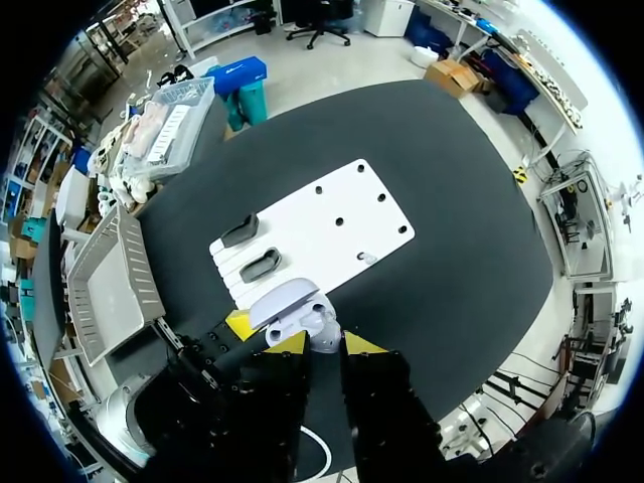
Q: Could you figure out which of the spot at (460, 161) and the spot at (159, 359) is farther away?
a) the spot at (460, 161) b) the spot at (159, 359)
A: a) the spot at (460, 161)
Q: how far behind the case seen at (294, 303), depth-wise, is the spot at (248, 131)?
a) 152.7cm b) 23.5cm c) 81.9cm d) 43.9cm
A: b) 23.5cm
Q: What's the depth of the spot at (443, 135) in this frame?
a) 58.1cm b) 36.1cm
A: b) 36.1cm
